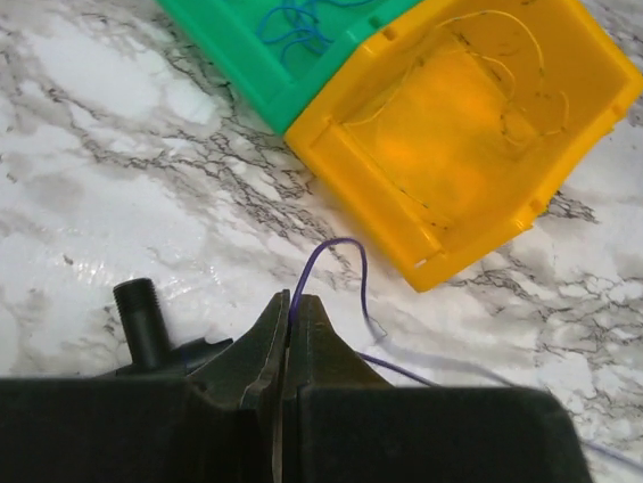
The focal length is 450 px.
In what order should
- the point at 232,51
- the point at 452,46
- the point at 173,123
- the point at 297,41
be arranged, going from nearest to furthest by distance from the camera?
the point at 232,51 < the point at 173,123 < the point at 297,41 < the point at 452,46

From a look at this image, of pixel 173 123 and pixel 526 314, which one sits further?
pixel 526 314

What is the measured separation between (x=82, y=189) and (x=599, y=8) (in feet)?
1.428

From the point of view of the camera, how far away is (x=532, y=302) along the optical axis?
0.990ft

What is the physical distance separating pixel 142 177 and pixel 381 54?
14.6 centimetres

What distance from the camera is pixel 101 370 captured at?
8.87 inches

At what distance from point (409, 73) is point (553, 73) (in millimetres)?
93

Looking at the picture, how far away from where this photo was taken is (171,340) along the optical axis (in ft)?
0.779

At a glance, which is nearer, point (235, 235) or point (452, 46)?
point (235, 235)

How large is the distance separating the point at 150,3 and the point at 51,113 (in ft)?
0.309

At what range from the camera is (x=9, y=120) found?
24.1cm

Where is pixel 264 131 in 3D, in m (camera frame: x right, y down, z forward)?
(-0.036, -0.068, 0.279)

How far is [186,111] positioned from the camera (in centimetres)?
26.9

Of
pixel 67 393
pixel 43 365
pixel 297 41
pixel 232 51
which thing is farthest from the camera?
pixel 297 41

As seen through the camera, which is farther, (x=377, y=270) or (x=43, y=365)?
(x=377, y=270)

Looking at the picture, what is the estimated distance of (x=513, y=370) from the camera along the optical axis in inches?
11.28

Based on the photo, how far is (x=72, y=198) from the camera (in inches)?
9.47

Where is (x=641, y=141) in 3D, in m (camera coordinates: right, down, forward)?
(0.261, -0.081, 0.364)

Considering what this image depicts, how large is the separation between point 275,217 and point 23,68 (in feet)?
0.541

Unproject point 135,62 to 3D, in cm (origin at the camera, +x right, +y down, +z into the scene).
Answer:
(-11.2, -10.8, 26.8)

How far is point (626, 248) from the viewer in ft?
1.097

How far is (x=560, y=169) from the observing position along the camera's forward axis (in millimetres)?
233

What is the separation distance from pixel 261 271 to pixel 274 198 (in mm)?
46
